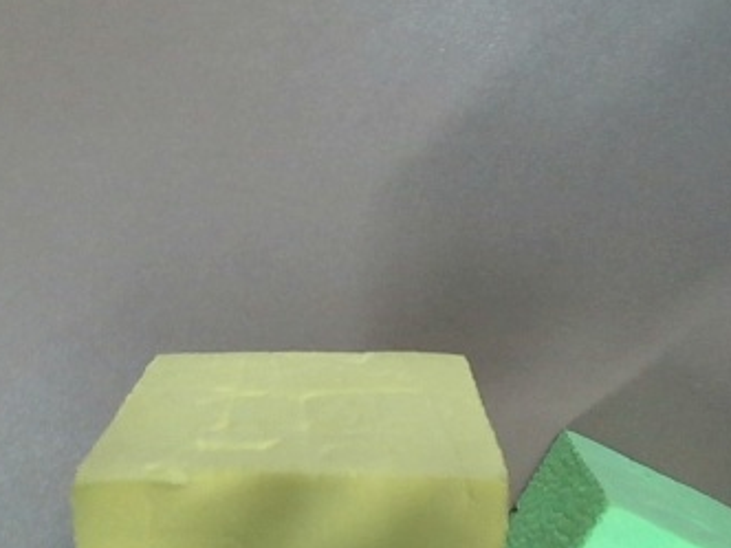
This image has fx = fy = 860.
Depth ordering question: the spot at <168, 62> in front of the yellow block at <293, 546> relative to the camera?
Nope.
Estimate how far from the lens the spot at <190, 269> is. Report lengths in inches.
Around 10.3 inches.
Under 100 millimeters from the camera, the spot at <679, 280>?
Nope.
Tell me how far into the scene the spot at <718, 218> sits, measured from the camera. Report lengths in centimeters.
Around 25.3 centimeters.
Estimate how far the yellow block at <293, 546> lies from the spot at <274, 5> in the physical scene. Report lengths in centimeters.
Around 17.4 centimeters.
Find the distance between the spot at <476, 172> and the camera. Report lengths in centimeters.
Around 25.3 centimeters.
